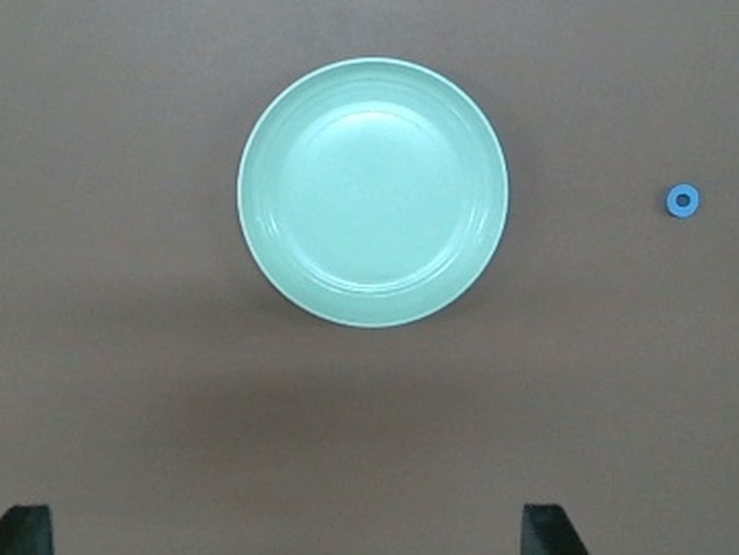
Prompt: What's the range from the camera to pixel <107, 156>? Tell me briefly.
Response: The camera is 58.3 centimeters from pixel <107, 156>.

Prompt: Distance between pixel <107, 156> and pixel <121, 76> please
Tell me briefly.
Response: They're about 6.0 centimeters apart.

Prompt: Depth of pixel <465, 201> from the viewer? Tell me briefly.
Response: About 59.9 centimeters.

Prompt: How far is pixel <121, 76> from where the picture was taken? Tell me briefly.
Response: 57.2 centimeters from the camera.

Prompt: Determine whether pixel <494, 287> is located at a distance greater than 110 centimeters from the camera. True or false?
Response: False

